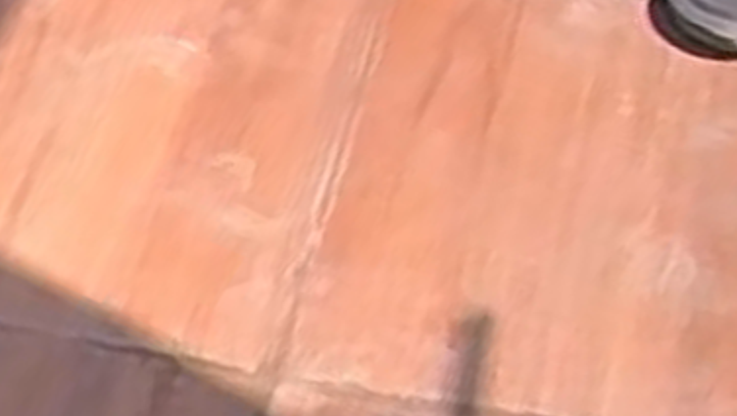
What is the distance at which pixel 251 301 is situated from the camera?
42.96 inches

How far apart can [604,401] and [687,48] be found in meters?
0.316

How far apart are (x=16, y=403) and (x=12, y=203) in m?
0.174

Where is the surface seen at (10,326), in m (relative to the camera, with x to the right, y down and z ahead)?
(-0.247, 0.082, 1.082)

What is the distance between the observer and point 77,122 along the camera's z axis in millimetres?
1199

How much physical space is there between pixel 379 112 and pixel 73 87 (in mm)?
239

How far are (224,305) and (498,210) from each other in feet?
0.706

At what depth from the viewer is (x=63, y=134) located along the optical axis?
1194 millimetres

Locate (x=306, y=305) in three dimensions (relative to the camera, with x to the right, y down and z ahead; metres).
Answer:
(-0.044, 0.069, 1.114)

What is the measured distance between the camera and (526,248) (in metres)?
1.103

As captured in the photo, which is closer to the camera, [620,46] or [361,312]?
[361,312]

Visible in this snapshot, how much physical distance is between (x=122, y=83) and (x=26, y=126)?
8.4 centimetres

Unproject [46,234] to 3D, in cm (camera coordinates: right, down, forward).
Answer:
(-23.4, 1.9, 113.3)

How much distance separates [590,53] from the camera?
122.1 centimetres

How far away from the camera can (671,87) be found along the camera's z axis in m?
1.186

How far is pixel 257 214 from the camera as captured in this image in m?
1.126

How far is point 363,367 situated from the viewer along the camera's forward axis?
1.058 m

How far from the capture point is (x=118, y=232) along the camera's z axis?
113.3 centimetres

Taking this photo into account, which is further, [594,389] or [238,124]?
[238,124]

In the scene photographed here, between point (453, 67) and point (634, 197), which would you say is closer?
point (634, 197)

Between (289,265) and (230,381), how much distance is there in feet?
0.354
